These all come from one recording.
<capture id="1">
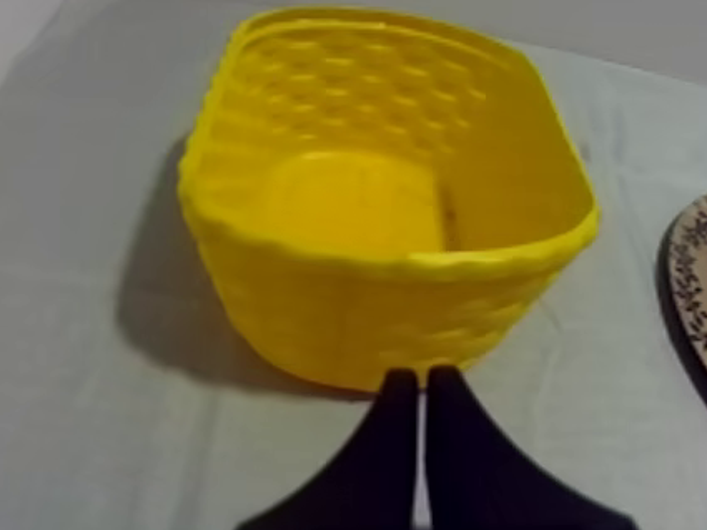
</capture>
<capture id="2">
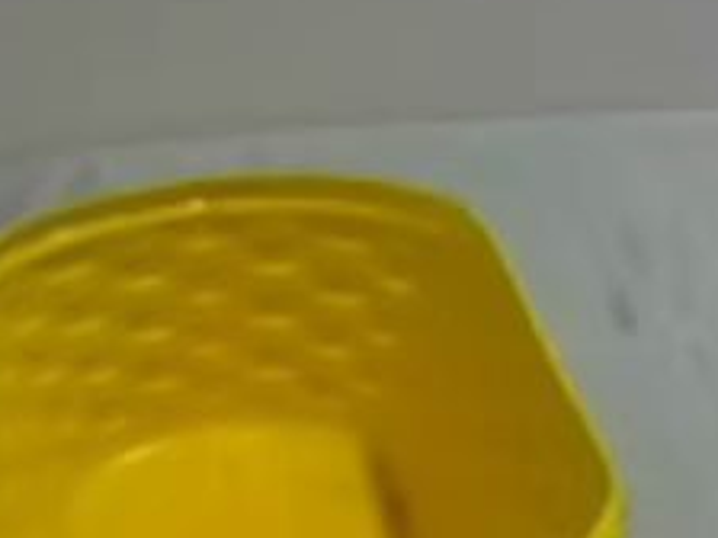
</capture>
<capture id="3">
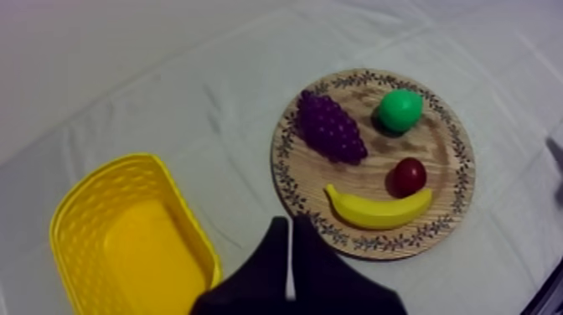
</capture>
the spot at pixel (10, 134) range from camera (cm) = 48
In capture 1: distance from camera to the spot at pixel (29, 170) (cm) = 43
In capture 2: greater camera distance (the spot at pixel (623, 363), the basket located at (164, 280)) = spot at pixel (623, 363)
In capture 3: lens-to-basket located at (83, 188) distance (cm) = 37
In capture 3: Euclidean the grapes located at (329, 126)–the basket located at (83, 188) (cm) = 36
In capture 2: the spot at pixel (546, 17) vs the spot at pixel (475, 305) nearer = spot at pixel (475, 305)
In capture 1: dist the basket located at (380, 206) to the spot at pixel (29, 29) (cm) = 41
